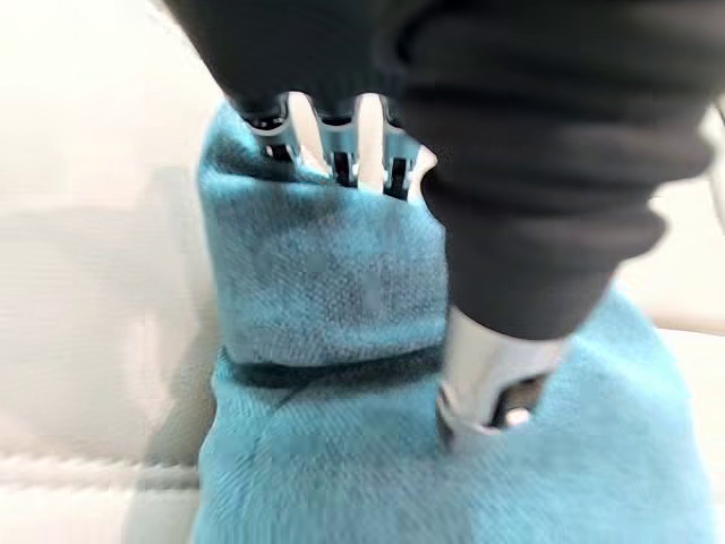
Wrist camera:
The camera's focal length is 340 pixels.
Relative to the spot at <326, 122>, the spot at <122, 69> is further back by 0.023 m.
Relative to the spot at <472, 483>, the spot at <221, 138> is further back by 0.033 m.
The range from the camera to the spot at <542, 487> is 0.093 m.
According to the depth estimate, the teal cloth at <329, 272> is 0.103 m from the camera.
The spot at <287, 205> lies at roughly 0.110 m from the camera.
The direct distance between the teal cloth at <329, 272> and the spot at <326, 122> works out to 0.046 m.
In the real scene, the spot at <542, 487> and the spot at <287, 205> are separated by 0.111 m, point to point.
